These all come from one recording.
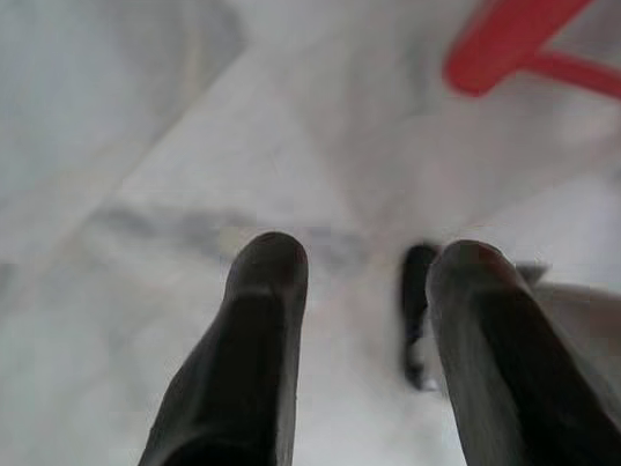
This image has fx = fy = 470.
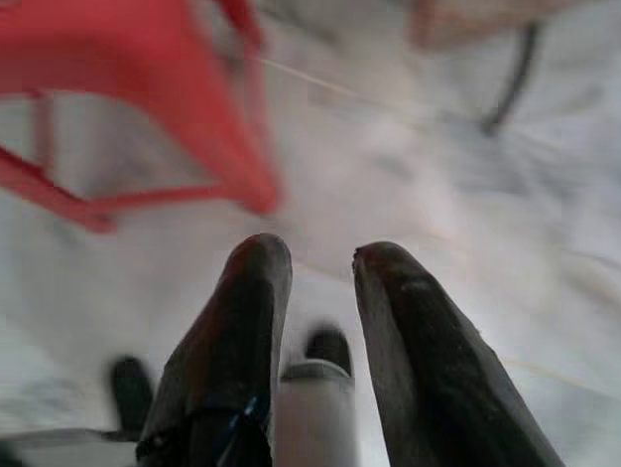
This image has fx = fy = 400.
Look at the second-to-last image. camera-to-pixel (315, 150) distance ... 66.5 centimeters
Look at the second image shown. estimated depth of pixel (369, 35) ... 75.7 centimeters
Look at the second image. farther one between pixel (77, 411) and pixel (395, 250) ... Pixel (77, 411)
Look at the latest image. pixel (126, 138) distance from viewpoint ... 77.1 centimeters
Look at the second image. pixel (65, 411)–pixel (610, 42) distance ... 113.0 centimeters
